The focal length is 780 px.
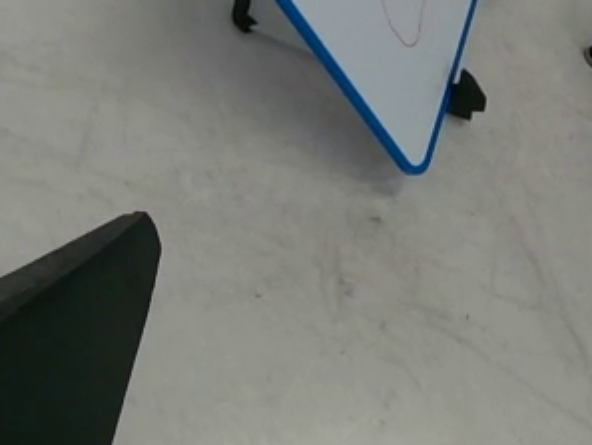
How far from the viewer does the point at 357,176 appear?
0.482 metres

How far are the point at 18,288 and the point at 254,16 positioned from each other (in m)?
0.429

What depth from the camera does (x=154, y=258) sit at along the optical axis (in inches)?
6.12

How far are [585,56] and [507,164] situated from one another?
14.6 cm

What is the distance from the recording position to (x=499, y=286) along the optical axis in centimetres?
47.6

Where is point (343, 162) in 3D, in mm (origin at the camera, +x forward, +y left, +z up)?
(484, -30, 37)

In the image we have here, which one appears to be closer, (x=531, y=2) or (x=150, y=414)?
(x=150, y=414)

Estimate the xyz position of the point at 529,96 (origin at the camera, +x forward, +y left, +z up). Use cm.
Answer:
(55.5, -17.1, 9.2)

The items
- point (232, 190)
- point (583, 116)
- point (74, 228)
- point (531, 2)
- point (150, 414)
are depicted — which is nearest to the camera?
point (150, 414)

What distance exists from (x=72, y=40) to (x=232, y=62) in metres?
0.094

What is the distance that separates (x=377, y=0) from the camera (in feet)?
1.466

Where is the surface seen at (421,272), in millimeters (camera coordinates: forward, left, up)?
(465, -75, -29)

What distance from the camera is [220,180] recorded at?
455 millimetres

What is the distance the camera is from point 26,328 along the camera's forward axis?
0.105m

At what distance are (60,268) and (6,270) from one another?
304mm

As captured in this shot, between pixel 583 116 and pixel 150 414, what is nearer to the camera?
pixel 150 414

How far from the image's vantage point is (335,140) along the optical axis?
1.605ft

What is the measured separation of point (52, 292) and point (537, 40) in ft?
1.792

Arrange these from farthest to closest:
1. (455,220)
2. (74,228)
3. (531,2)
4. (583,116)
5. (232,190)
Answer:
(531,2)
(583,116)
(455,220)
(232,190)
(74,228)

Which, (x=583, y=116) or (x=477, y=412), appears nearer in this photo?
(x=477, y=412)

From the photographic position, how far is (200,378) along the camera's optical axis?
1.327ft

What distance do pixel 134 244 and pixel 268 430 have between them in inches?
10.89

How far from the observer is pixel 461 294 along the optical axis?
1.527 feet
